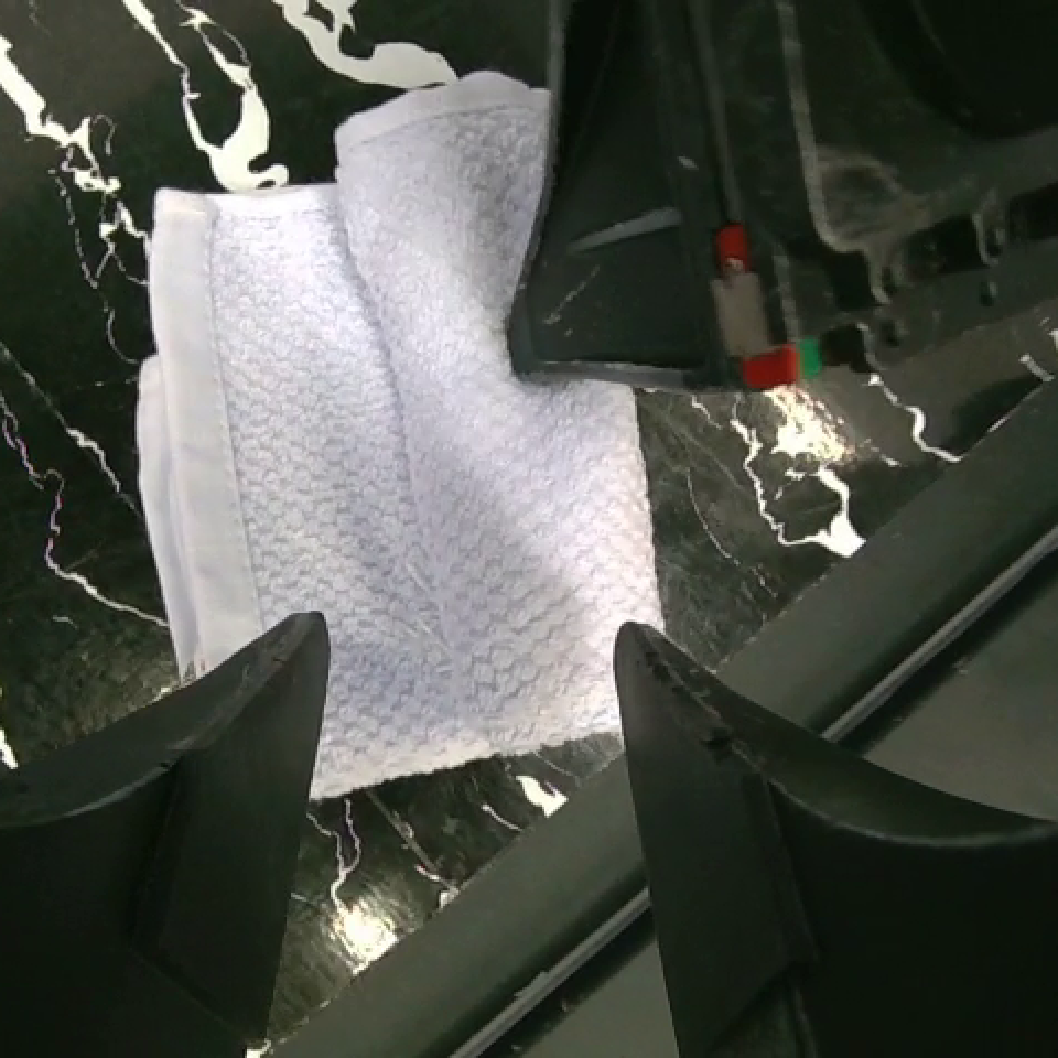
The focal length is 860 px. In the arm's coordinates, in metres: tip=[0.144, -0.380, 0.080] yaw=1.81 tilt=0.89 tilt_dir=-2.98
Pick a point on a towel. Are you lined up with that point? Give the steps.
Towel: at (353, 463)
Where the gripper would land if it went straight down: (452, 626)
Gap right in the image: about -0.024 m
Gap up in the image: about 0.038 m
Image right, in the arm's axes = (cos(yaw), sin(yaw)) = (cos(1.81), sin(1.81)) = (-0.237, 0.972)
Image up, in the arm's axes = (-sin(yaw), cos(yaw)) = (-0.972, -0.237)
Move = gap right * image right + gap up * image up = -0.024 * (-0.237, 0.972) + 0.038 * (-0.972, -0.237) = (-0.031, -0.032) m
Target = tip + move = (0.144, -0.380) + (-0.031, -0.032) = (0.113, -0.412) m
Length of the move = sqrt((-0.031)^2 + (-0.032)^2) = 0.045 m
Lined up (within 0.02 m)? 0.045 >= 0.02, so no
